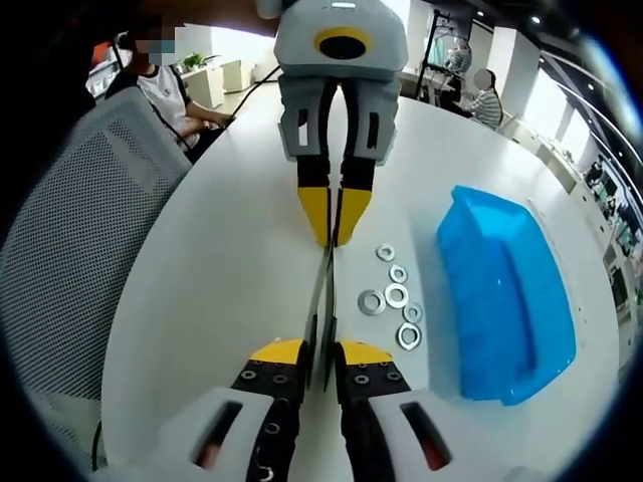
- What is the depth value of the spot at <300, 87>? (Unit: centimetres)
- 11.2 cm
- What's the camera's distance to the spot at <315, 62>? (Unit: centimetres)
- 8.6 cm
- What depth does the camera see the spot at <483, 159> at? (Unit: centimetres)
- 31.4 cm
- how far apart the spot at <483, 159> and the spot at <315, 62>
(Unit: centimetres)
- 40.9 cm
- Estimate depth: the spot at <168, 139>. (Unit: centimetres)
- 18.9 cm
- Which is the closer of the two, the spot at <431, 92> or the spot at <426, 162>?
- The spot at <426, 162>
